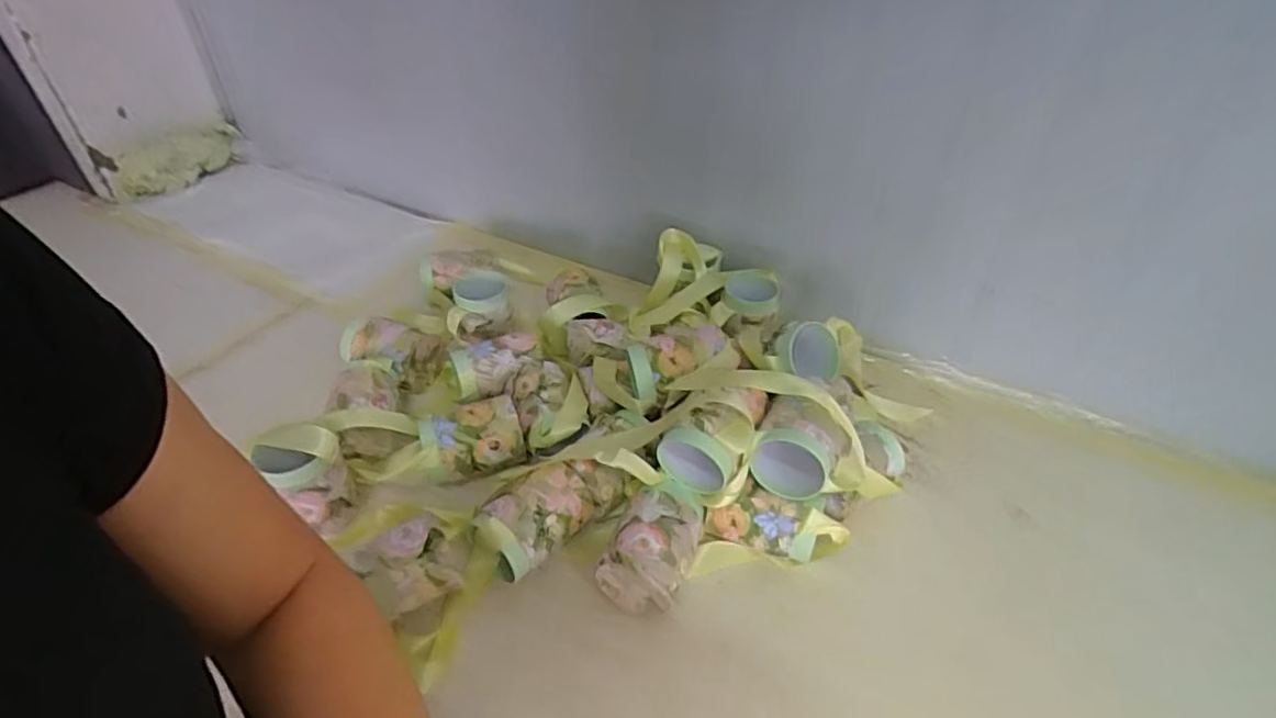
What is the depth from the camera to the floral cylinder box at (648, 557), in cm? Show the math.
Opposite edges: (681, 490), (620, 609)
Real size across the view: about 12.0 cm
Size in pixels = sqrt((681 - 620)^2 + (609 - 490)^2) = 134 px
Focal length: about 630 px
Depth = focal length * real size / size in pixels = 630 * 12.0 / 134 = 56.4 cm
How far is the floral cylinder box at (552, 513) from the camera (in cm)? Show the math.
Opposite edges: (500, 574), (628, 477)
Real size across the view: about 15.1 cm
Size in pixels = sqrt((628 - 500)^2 + (574 - 477)^2) = 161 px
Depth = focal length * real size / size in pixels = 630 * 15.1 / 161 = 59.1 cm
